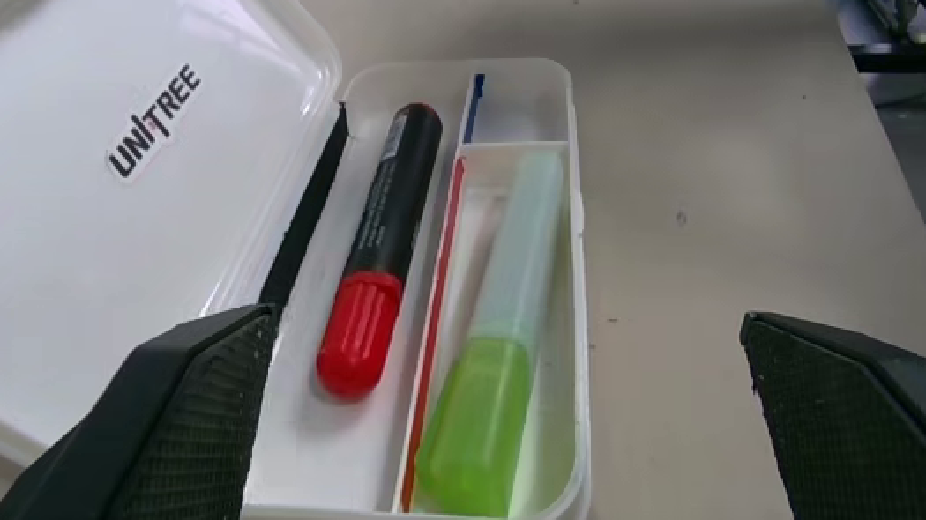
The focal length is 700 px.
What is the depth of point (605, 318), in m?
0.198
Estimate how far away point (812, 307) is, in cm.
19.3
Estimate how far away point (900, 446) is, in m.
0.068
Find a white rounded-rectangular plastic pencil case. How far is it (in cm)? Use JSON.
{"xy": [115, 122], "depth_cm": 18.0}
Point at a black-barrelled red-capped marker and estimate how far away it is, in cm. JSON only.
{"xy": [381, 249], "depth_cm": 20.3}
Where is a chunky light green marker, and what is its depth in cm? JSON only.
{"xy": [491, 388], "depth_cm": 16.0}
